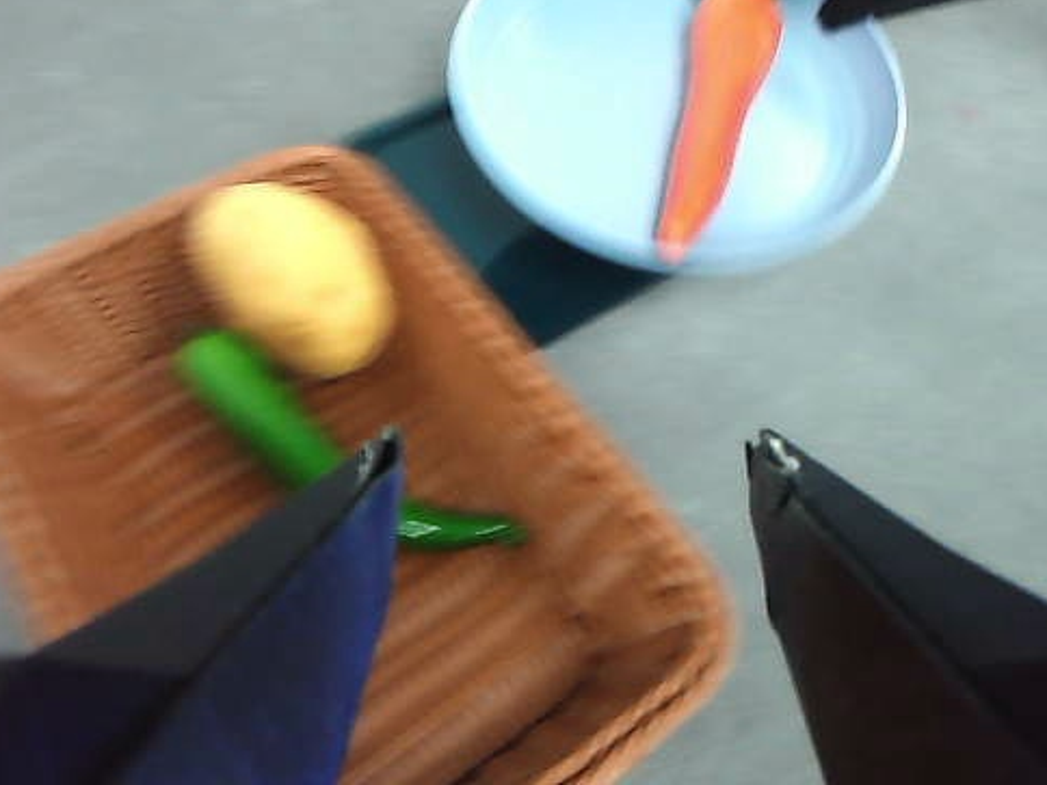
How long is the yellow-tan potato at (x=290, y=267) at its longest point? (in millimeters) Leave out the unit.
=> 96
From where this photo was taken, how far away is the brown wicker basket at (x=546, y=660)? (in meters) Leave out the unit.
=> 0.379
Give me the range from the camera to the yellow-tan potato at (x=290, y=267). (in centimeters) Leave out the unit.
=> 40.3
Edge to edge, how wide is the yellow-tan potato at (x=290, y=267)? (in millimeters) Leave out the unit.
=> 65
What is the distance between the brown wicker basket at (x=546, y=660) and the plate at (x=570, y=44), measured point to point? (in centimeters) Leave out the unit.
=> 34.4
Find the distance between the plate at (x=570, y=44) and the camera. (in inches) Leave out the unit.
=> 22.7
